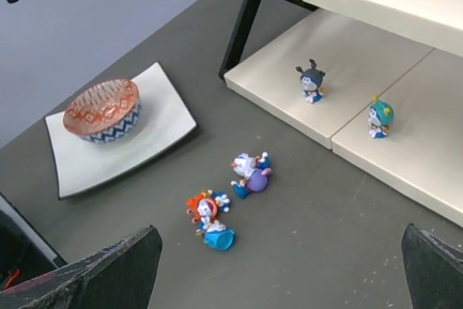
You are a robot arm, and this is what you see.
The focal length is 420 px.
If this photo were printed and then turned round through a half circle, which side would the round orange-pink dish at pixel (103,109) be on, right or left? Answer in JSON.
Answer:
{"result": "right"}
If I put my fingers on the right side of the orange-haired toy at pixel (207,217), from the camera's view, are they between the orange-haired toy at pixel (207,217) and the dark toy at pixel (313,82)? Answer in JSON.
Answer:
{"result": "yes"}
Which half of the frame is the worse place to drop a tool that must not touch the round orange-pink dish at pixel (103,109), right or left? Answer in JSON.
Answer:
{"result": "left"}
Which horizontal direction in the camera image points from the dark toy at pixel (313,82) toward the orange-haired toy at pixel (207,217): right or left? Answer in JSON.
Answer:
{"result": "left"}
